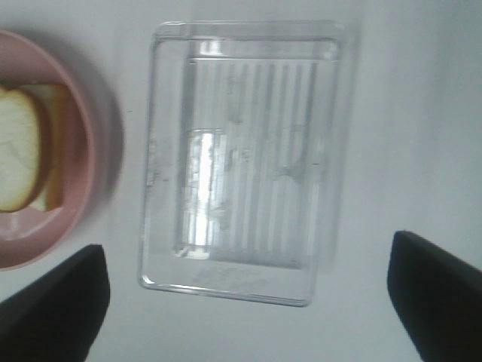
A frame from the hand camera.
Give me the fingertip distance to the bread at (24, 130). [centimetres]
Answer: The bread at (24, 130) is 26.2 cm away.
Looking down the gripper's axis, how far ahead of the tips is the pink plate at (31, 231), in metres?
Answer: I'd say 0.209 m.
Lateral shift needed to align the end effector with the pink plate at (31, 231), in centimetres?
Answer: 18.9 cm to the left or so.
